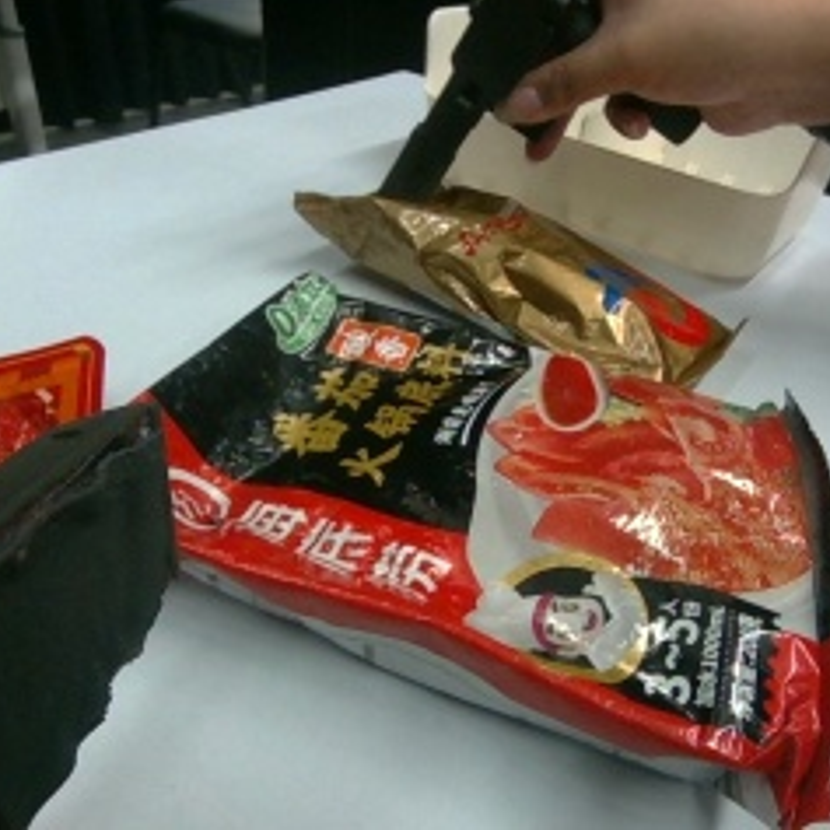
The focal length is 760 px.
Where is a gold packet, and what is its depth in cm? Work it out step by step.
Pixel: (467, 246)
Edge pixels: (354, 196), (714, 360)
Size in the image = sqrt((714 - 354)^2 + (360 - 196)^2) = 396 px
Real size: about 16.9 cm
Depth = focal length * real size / size in the image = 760 * 16.9 / 396 = 32.4 cm
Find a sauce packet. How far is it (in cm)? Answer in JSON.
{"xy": [590, 562], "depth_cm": 18.8}
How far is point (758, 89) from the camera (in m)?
0.287
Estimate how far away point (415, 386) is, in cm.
25.7
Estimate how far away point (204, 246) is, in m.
0.367
